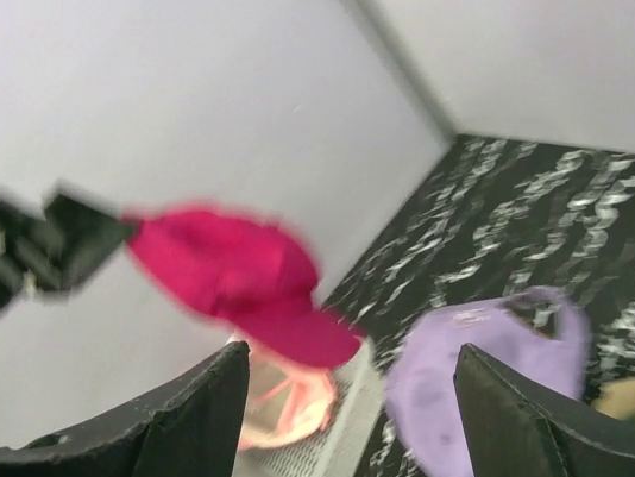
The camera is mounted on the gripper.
If the picture were mirrored vertically, on which side of the tan brim at column 629, row 397 would the magenta brim at column 313, row 339 show up, left or right? -> Left
With two side-by-side cameras at this spot, which would have the smaller pixel offset between views: the tan brim at column 629, row 397 or the magenta brim at column 313, row 339? -> The magenta brim
Putting the tan brim at column 629, row 397 and the magenta brim at column 313, row 339 in a lunchbox without changing their sideways order in the image, on which side does the tan brim at column 629, row 397 end up: left or right? -> Right
Would a student be correct in claiming the camera is closer to the magenta brim at column 313, row 339 than to the tan brim at column 629, row 397? -> No
Nudging the lavender hat sideways with fingers on its right side in the camera's view: away from the gripper or toward the gripper? -> Toward the gripper
If this photo were placed immediately to the right of another photo, would the lavender hat be closer to the join than to this photo's outer edge? -> No
